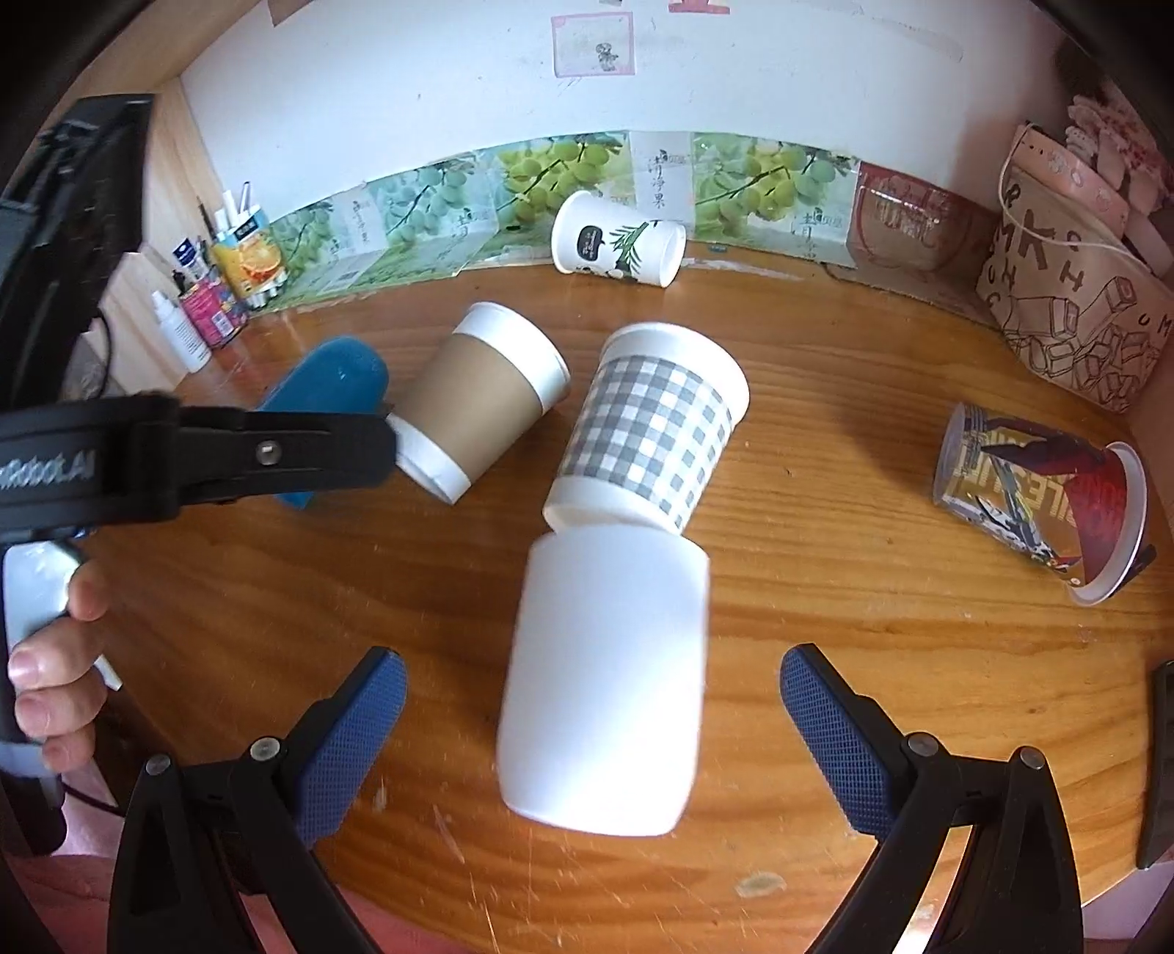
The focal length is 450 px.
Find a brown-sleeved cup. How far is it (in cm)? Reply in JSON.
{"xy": [495, 376], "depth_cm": 19.2}
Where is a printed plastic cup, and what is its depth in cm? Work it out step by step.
Location: (666, 398)
Edges: (580, 414), (715, 465)
Apparent span = sqrt((715 - 580)^2 + (465 - 414)^2) = 144 px
Physical span ≈ 5.6 cm
Depth = focal length * physical span / apparent span = 450 * 5.6 / 144 = 17.5 cm
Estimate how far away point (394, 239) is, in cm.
43.6
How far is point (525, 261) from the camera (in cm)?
35.6
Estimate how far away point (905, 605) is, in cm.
16.6
